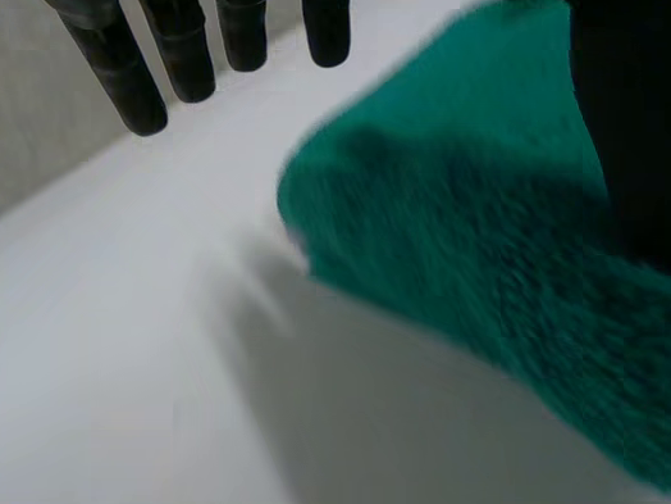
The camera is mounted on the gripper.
**What is the distance between the camera and point x=114, y=227? Tell me briefly.**
Looking through the camera, point x=114, y=227 is about 0.366 metres away.

**What is the distance between the camera and point x=135, y=4? Tell me briefly.**
Looking through the camera, point x=135, y=4 is about 0.579 metres away.

**What is the distance between the camera and point x=39, y=132? Tell me briefly.**
Looking through the camera, point x=39, y=132 is about 0.581 metres away.

**What is the distance between the camera and point x=220, y=66? Tell me briefly.**
Looking through the camera, point x=220, y=66 is about 0.645 metres away.

**What is the distance between the camera and point x=304, y=78? Tell me briefly.**
Looking through the camera, point x=304, y=78 is about 0.446 metres away.

**What is the distance between the camera and point x=126, y=336? Tell me briefly.**
Looking through the camera, point x=126, y=336 is about 0.242 metres away.

**Could you estimate how far point x=51, y=125 is from the camera? Tell me briefly.**
The distance from the camera to point x=51, y=125 is 0.584 metres.

**Measure point x=220, y=66 to point x=304, y=78, straight line. Tell me briefly.**
Taking depth into account, point x=220, y=66 and point x=304, y=78 are 0.248 metres apart.

